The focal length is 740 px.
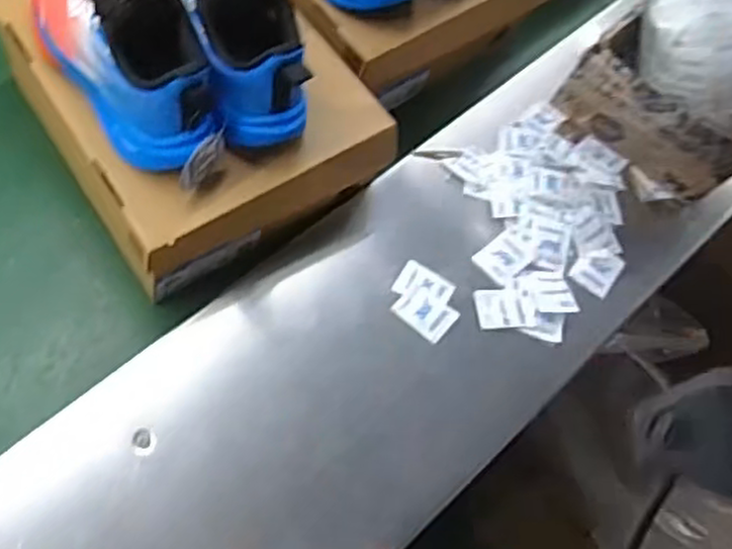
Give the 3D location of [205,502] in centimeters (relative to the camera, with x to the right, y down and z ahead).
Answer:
(-12.2, 17.3, 56.0)

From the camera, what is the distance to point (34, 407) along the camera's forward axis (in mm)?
569

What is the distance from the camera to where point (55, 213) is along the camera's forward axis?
2.100 feet

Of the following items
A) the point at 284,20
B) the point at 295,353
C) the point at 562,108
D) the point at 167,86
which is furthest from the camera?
the point at 562,108

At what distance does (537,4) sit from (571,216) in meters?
0.222

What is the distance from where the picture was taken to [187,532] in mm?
551

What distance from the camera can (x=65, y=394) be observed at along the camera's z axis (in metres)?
0.579

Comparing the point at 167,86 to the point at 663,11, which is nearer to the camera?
the point at 167,86

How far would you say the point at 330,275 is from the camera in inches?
25.30

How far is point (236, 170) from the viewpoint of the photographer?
1.905 ft

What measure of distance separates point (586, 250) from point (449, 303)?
0.145m

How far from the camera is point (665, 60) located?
0.694m

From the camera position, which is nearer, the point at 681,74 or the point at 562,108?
the point at 681,74

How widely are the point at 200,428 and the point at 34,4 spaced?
0.372m

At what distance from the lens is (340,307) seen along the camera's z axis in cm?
63.9

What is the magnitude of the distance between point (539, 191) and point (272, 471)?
13.88 inches

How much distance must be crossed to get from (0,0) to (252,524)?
1.582 ft

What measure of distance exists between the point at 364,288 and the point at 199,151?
199 mm

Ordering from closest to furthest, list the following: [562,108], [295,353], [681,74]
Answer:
[295,353] → [681,74] → [562,108]

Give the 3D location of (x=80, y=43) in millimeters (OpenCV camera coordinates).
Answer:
(-218, -178, 528)

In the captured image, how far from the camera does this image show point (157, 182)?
553 millimetres

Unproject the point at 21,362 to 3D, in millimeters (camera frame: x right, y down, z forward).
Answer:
(-285, 76, 579)
